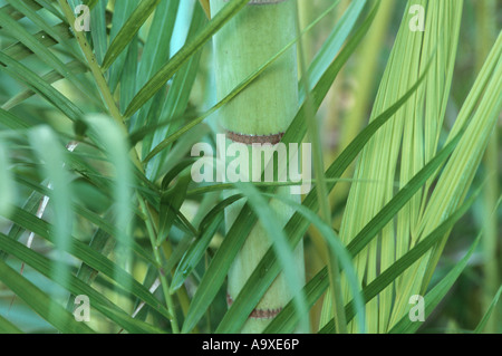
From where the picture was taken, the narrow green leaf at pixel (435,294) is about 70.5 cm away.
